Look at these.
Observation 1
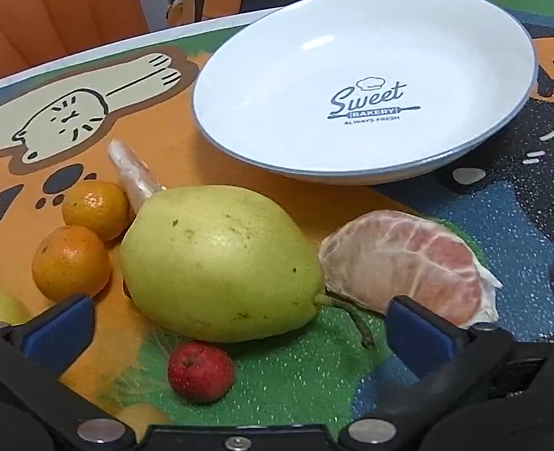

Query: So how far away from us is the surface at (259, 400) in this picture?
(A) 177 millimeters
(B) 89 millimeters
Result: A
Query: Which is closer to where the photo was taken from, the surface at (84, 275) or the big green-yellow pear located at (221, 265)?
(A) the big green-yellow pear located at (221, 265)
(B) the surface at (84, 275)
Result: A
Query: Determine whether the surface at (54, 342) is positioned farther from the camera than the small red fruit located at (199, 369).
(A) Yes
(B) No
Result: B
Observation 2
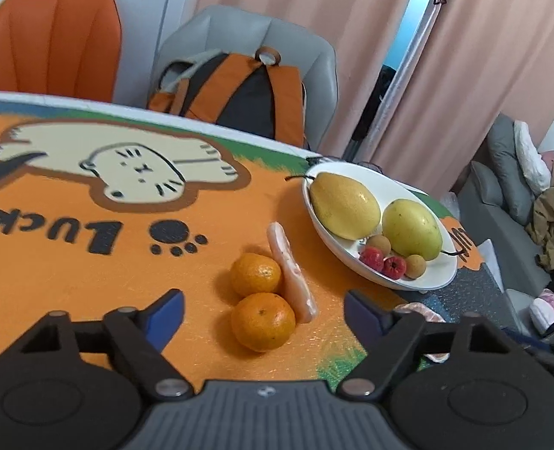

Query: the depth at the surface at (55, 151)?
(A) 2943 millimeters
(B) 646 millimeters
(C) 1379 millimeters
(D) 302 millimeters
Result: D
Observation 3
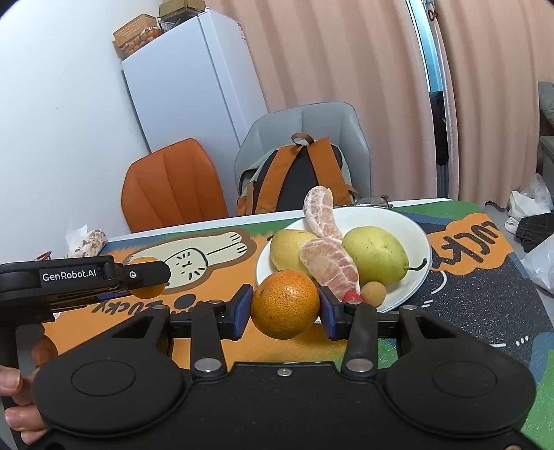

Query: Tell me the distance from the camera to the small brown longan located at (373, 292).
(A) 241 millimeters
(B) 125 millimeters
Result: A
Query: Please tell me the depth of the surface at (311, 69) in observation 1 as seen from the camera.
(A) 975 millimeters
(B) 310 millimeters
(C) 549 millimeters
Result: B
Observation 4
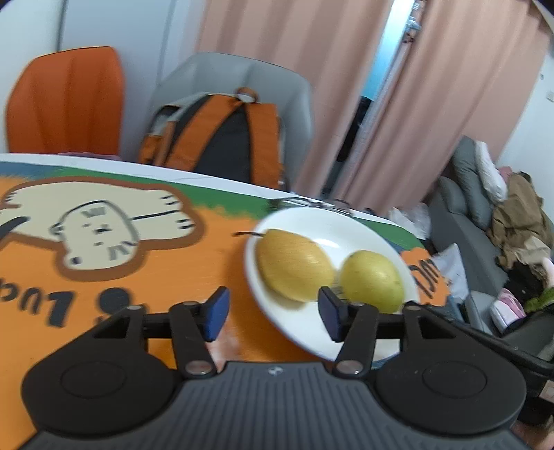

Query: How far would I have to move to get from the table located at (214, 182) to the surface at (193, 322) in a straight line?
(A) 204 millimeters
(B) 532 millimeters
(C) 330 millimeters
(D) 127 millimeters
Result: C
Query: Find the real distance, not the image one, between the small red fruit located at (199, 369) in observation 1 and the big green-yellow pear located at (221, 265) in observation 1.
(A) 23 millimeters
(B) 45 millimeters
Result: B
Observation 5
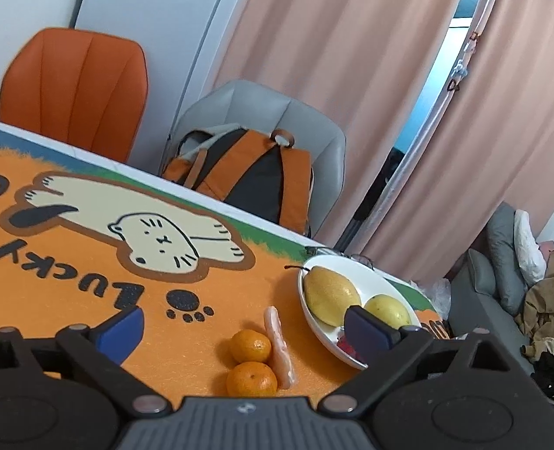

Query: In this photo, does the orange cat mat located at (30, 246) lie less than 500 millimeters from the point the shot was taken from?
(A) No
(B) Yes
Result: B
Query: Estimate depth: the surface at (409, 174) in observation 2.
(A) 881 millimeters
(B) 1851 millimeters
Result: B
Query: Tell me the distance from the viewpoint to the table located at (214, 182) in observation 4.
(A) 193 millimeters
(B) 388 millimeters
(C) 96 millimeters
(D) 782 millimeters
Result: B
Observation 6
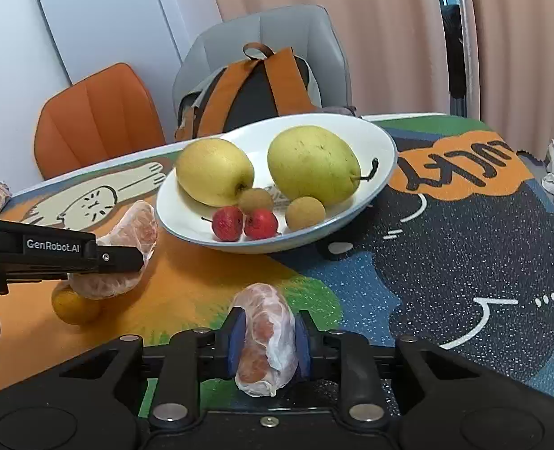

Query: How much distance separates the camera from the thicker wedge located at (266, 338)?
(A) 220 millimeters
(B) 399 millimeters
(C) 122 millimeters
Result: C
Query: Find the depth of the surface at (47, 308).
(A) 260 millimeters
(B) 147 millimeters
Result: A
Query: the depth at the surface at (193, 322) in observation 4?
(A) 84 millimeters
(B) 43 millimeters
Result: A
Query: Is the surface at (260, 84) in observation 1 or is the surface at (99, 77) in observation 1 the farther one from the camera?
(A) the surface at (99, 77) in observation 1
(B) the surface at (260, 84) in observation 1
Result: A
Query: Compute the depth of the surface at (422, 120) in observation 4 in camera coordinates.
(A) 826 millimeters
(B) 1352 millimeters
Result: B
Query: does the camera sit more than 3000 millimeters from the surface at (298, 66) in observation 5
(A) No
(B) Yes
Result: A
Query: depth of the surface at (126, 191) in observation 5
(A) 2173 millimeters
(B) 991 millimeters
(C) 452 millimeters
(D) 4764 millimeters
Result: C
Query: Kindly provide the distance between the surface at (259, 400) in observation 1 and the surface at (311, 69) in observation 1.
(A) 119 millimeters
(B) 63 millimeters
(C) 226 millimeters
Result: C
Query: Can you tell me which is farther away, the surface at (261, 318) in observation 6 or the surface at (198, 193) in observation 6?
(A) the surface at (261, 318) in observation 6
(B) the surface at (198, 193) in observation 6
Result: B
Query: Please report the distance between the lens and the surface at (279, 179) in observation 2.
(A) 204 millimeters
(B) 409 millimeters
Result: B
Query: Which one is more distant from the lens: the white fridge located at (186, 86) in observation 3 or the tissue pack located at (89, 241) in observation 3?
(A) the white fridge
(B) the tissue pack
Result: A
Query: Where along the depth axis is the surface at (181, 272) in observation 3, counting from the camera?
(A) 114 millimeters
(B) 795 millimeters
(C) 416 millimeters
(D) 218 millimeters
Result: C
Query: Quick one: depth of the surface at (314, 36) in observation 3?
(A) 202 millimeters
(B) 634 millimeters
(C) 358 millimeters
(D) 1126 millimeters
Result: D
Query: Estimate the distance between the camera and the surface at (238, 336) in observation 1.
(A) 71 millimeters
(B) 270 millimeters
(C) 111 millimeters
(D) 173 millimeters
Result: D
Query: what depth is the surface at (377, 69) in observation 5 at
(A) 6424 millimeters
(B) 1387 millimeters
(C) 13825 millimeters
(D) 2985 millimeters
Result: B
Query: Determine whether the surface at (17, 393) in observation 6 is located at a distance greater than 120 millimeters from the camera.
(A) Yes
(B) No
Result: B
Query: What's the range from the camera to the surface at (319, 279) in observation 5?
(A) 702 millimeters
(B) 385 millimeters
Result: B
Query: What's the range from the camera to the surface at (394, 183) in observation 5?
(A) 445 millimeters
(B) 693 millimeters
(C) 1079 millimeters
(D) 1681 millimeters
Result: D
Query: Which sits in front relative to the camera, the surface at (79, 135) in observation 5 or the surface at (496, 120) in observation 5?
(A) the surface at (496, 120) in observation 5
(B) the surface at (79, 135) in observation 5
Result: B
